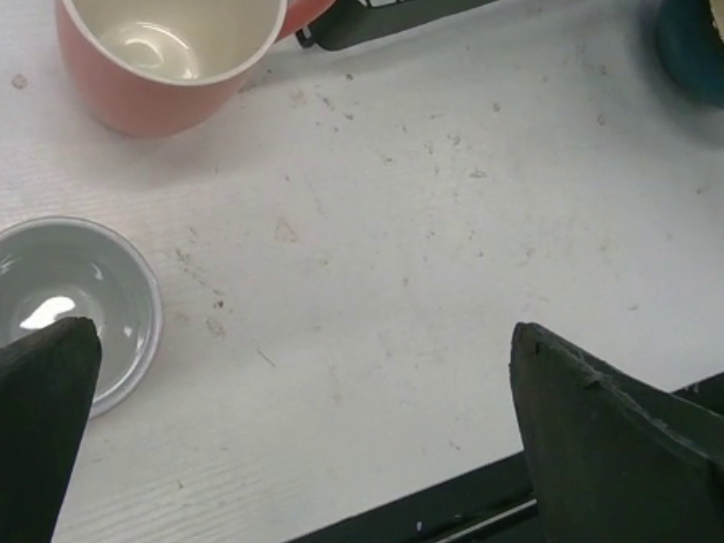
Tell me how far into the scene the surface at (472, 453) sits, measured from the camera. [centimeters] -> The surface at (472, 453) sits about 38.5 centimeters away.
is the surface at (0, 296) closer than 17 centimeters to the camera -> nope
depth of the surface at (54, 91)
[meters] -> 0.317 meters, roughly.
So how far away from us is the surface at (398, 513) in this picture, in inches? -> Somewhere near 14.4 inches.
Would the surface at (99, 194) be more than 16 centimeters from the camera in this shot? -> yep
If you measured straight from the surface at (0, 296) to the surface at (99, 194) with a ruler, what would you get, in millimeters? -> ~95 millimeters
